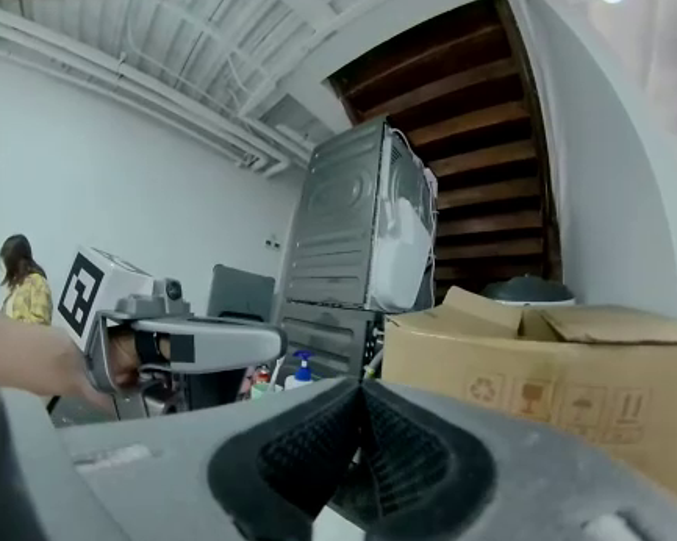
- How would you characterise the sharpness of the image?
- The image is somewhat soft, with limited fine detail.
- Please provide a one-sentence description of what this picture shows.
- A wide-angle view from a gripper shows a room with white walls, large grey metal appliances stacked beneath the underside of a wooden staircase, an open cardboard box, and a hand holding a device with a black-and-white marker on the left.
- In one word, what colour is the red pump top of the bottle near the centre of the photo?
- Blue
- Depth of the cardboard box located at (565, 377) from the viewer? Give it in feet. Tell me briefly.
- About 0.6 ft from the camera.
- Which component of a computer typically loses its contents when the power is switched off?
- Random-access memory (RAM)
